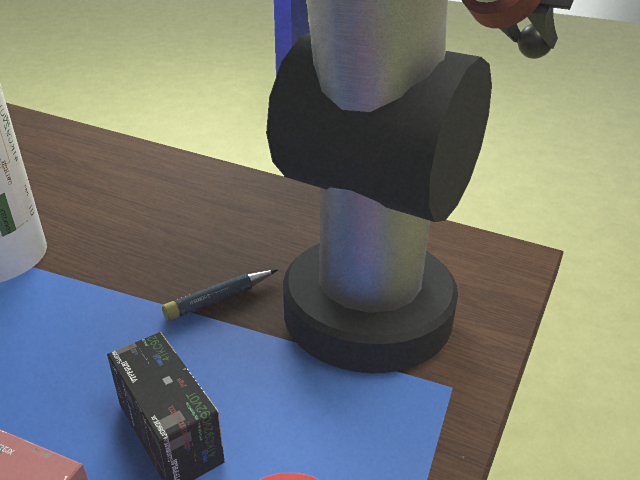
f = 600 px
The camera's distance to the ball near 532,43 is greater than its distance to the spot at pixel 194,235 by 12 cm.
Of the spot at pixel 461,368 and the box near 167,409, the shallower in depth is the box near 167,409.
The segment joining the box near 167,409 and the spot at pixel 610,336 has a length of 141 cm.
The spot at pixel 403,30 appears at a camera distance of 30 cm.
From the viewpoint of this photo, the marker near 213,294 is 47 cm away.
